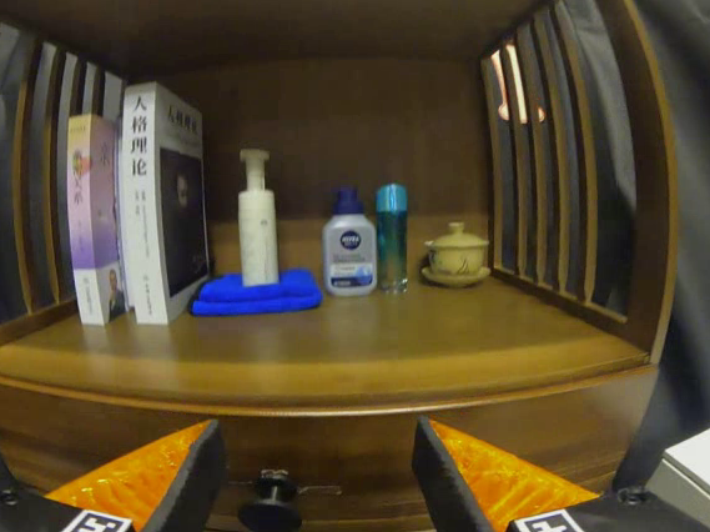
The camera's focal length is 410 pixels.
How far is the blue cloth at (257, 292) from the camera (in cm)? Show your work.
Actual size ~ 12.2 cm
Edge pixels: (198, 297), (317, 288)
Size in pixels = sqrt((317 - 198)**2 + (297 - 288)**2) = 119 px
Depth = focal length * actual size / size in pixels = 410 * 12.2 / 119 = 42.0 cm
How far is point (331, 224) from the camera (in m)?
0.45
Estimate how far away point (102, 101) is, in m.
0.44
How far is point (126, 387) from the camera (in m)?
0.23
